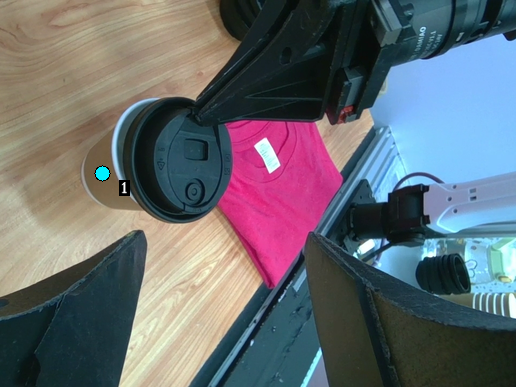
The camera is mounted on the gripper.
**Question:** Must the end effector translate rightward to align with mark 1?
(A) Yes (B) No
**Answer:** B

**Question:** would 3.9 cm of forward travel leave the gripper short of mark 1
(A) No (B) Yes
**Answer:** B

